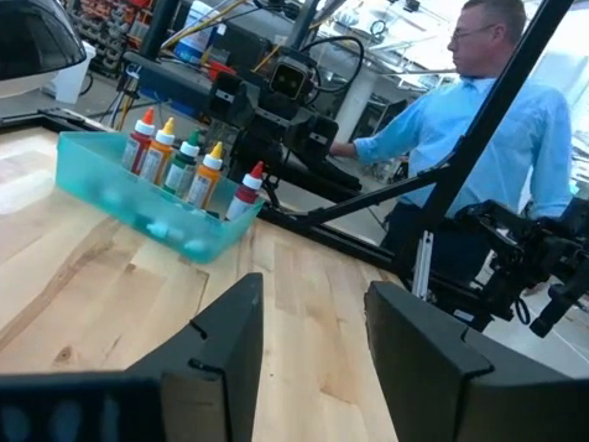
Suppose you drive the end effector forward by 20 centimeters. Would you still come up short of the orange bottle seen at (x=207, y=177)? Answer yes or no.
Yes
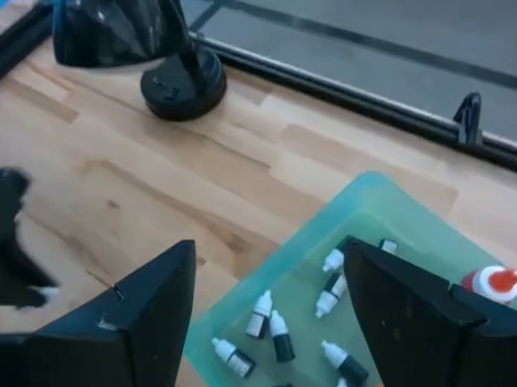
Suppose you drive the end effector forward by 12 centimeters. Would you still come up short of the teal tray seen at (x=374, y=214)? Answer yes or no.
Yes
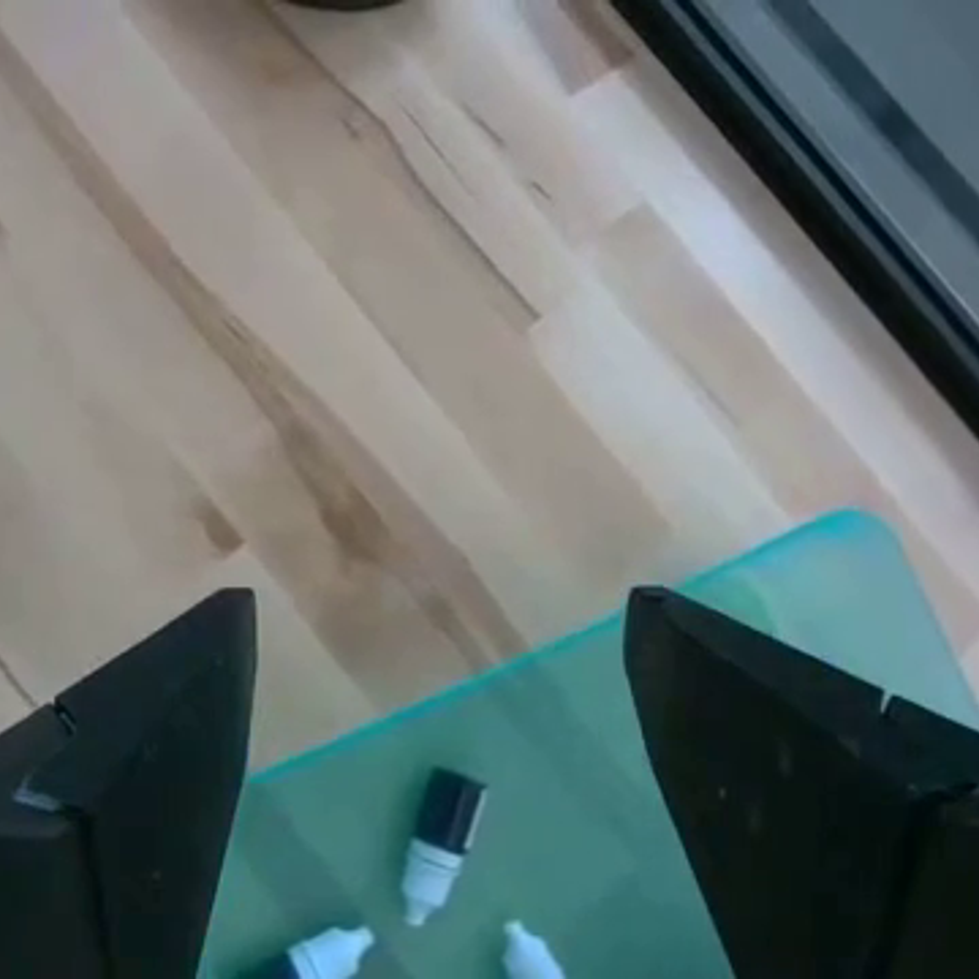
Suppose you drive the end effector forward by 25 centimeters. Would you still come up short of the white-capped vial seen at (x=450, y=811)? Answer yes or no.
No
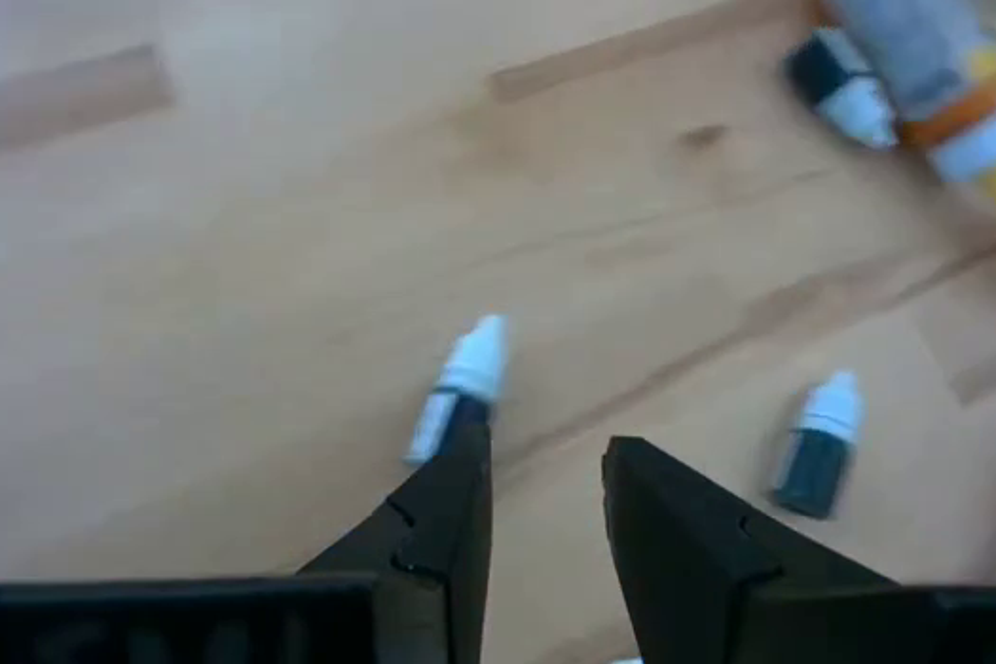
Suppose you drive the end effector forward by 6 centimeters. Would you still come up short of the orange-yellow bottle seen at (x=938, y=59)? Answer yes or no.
Yes
